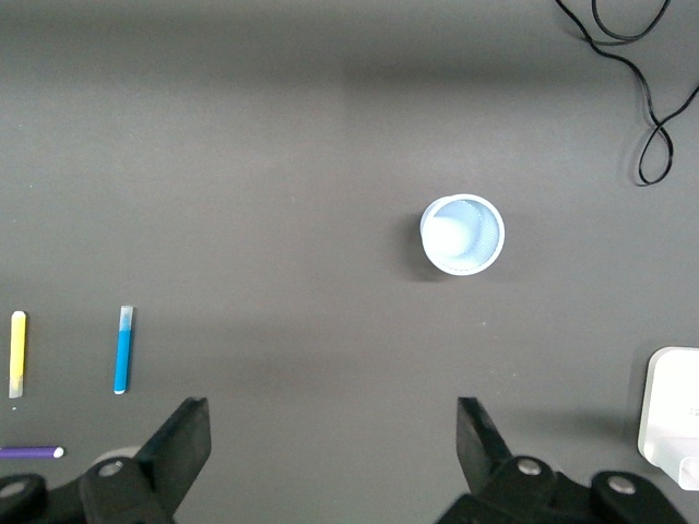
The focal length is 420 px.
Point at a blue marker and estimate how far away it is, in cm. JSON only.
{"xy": [127, 310], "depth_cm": 60.9}
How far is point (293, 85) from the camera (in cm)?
55.3
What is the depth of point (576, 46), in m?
0.524
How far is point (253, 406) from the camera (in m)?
0.619
